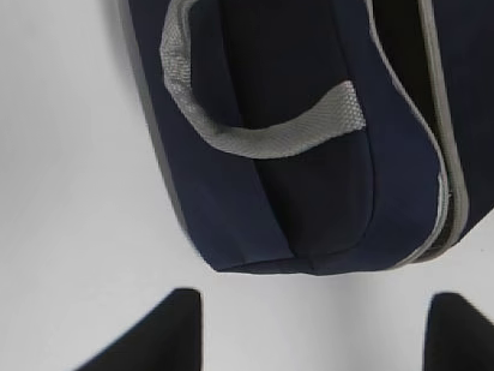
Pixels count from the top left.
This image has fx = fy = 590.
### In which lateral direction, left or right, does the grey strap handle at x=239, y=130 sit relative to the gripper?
Going by the photo, left.

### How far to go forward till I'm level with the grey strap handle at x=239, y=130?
182 millimeters from the fingertips.

